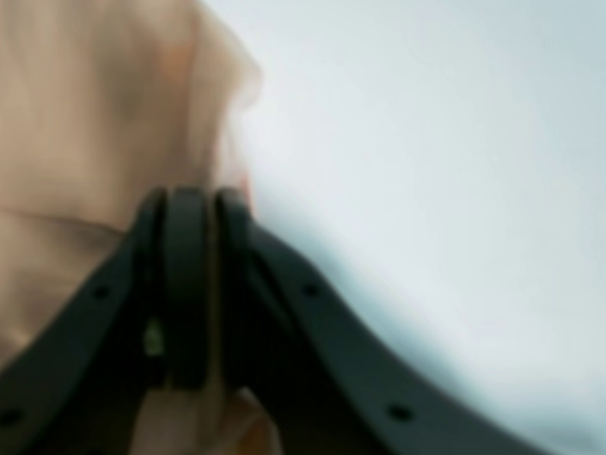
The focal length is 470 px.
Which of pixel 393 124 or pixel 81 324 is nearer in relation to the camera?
pixel 81 324

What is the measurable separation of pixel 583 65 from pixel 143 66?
0.348ft

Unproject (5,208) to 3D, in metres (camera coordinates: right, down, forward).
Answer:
(-0.087, -0.006, 0.125)

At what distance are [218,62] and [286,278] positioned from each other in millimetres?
69

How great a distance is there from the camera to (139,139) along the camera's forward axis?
125mm

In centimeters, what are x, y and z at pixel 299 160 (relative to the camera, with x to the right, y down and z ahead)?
(-0.1, -1.7, 12.2)

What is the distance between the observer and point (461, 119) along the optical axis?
12.1 cm

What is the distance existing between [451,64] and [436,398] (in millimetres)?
87

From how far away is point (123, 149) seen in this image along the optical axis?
125 mm

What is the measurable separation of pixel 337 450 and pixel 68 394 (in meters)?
0.04

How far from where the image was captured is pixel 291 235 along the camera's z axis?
0.12 m

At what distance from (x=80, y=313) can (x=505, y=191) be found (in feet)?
0.31

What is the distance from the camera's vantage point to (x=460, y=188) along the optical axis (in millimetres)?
118

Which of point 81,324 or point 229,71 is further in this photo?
point 229,71

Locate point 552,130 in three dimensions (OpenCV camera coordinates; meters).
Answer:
(0.054, -0.021, 0.119)

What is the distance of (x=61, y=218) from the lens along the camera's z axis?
0.12 metres

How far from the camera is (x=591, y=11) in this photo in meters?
0.12

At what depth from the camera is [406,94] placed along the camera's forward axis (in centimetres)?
12.3

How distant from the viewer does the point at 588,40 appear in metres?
0.12

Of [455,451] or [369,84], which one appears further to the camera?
[369,84]

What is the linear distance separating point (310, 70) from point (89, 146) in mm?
64
